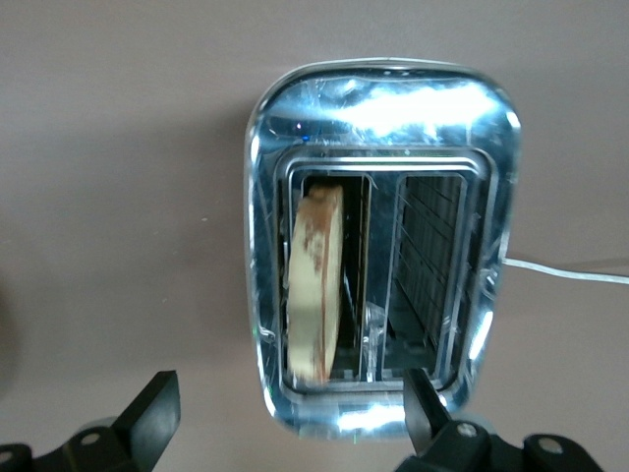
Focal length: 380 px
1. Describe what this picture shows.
A shiny metal toaster with a slice of bread in its left slot sits on a plain surface, with dark gripper fingers at the bottom of the view.
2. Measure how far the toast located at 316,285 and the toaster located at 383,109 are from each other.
about 93 millimetres
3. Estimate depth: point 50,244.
about 401 millimetres
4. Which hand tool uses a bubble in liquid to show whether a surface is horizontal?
A spirit level
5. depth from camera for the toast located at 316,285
about 182 millimetres
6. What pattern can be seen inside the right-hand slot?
There is a grid of thin wires inside it.
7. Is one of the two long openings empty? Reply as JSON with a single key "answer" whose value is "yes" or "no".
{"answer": "yes"}
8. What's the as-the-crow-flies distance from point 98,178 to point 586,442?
about 704 millimetres
